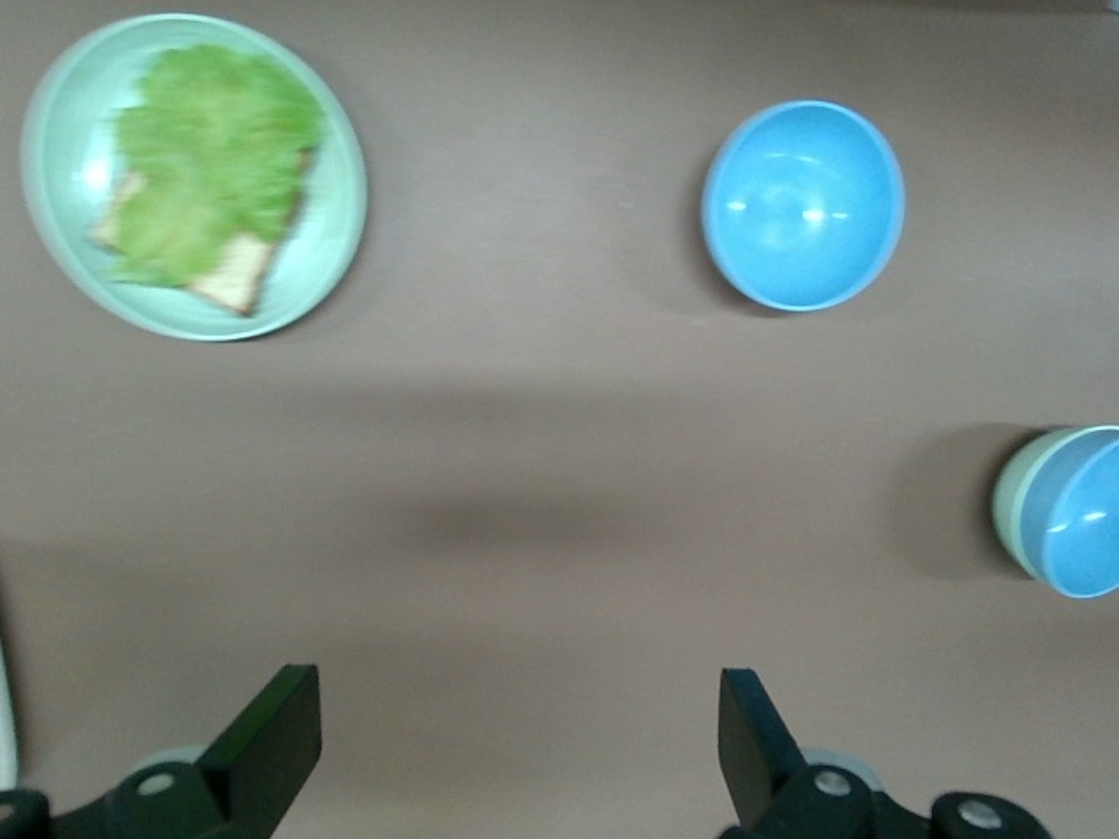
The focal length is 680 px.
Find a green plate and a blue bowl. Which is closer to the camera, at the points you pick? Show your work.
Green plate: at (72, 161), depth ≈ 42.7 cm
Blue bowl: at (806, 191), depth ≈ 48.6 cm
Comparison: 42.7 < 48.6
Closer: green plate
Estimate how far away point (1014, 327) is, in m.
0.532
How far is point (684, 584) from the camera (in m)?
0.543
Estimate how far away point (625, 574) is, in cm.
53.6
